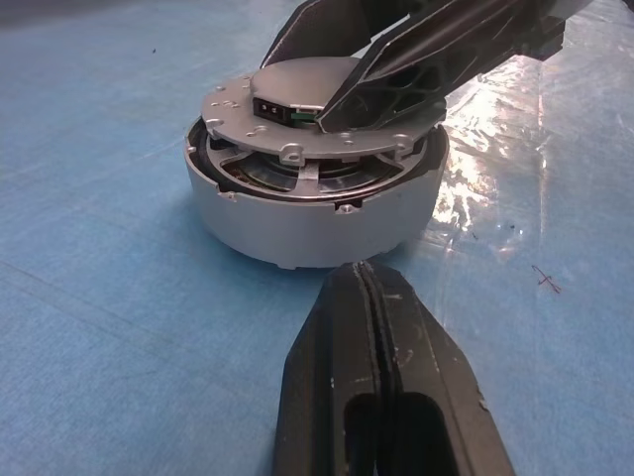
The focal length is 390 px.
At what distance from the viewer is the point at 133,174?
0.588 ft

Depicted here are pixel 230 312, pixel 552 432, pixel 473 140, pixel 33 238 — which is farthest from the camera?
pixel 473 140

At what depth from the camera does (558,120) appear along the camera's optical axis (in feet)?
0.820

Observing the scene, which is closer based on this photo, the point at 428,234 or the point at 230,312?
the point at 230,312

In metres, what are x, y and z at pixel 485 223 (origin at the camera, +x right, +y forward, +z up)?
(0.071, 0.164, 0.008)

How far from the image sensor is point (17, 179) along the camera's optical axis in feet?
0.565

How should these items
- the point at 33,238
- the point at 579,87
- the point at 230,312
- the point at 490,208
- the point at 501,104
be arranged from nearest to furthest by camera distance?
the point at 230,312
the point at 33,238
the point at 490,208
the point at 501,104
the point at 579,87

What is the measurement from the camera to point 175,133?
210mm

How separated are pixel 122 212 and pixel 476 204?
15.3 centimetres

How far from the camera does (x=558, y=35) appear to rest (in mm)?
123

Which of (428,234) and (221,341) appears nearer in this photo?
(221,341)

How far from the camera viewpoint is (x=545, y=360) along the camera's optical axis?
0.113 metres

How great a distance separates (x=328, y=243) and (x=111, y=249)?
83mm

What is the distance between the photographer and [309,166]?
0.118m

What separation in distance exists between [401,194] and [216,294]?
0.067 m

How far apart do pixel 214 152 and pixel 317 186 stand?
41 millimetres

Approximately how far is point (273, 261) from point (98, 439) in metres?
0.065

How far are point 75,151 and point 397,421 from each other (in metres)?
0.202

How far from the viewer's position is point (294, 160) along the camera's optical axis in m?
0.116

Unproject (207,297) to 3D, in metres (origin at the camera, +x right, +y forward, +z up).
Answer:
(-0.036, 0.127, -0.018)

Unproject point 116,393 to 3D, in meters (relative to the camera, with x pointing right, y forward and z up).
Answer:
(-0.054, 0.102, -0.040)

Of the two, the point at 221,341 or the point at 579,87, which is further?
the point at 579,87

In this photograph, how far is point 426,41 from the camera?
107 mm
